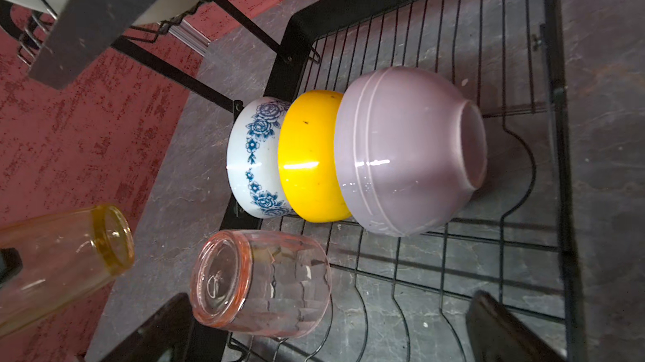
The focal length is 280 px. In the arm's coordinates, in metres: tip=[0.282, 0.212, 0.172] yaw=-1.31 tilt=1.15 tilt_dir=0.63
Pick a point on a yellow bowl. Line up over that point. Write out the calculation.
Yellow bowl: pixel (307, 168)
Going straight down, the gripper lands at: (461, 323)
Error right in the picture ≈ -0.055 m
Error up in the picture ≈ 0.090 m
Picture right, in the arm's axes = (cos(yaw), sin(yaw)) = (cos(-1.31), sin(-1.31)) = (0.258, -0.966)
Picture up, in the arm's axes = (-sin(yaw), cos(yaw)) = (0.966, 0.258)
Move = error right × picture right + error up × picture up = -0.055 × (0.258, -0.966) + 0.090 × (0.966, 0.258) = (0.073, 0.076) m
New position = tip + move = (0.282, 0.212) + (0.073, 0.076) = (0.355, 0.288) m
Distance to move = √(0.073² + 0.076²) = 0.105 m
Already lined up (within 0.02 m)? 0.105 ≥ 0.02, so no
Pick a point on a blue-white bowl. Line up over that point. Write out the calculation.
Blue-white bowl: pixel (253, 177)
Going straight down, the gripper lands at: (461, 323)
Error right in the picture ≈ -0.115 m
Error up in the picture ≈ 0.102 m
Picture right, in the arm's axes = (cos(yaw), sin(yaw)) = (cos(-1.31), sin(-1.31)) = (0.258, -0.966)
Picture up, in the arm's axes = (-sin(yaw), cos(yaw)) = (0.966, 0.258)
Move = error right × picture right + error up × picture up = -0.115 × (0.258, -0.966) + 0.102 × (0.966, 0.258) = (0.069, 0.137) m
New position = tip + move = (0.282, 0.212) + (0.069, 0.137) = (0.351, 0.349) m
Distance to move = √(0.069² + 0.137²) = 0.153 m
Already lined up (within 0.02 m)? 0.153 ≥ 0.02, so no
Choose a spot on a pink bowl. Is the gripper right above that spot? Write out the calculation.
Pink bowl: pixel (410, 140)
Going straight down, the gripper lands at: (461, 323)
Error right in the picture ≈ 0.024 m (as if seen from straight overhead; perspective puts the point's pixel left of the landing spot)
Error up in the picture ≈ 0.079 m
Picture right, in the arm's axes = (cos(yaw), sin(yaw)) = (cos(-1.31), sin(-1.31)) = (0.258, -0.966)
Picture up, in the arm's axes = (-sin(yaw), cos(yaw)) = (0.966, 0.258)
Move = error right × picture right + error up × picture up = 0.024 × (0.258, -0.966) + 0.079 × (0.966, 0.258) = (0.083, -0.003) m
New position = tip + move = (0.282, 0.212) + (0.083, -0.003) = (0.365, 0.209) m
Distance to move = √(0.083² + (-0.003)²) = 0.083 m
Lined up (within 0.02 m)? 0.083 ≥ 0.02, so no
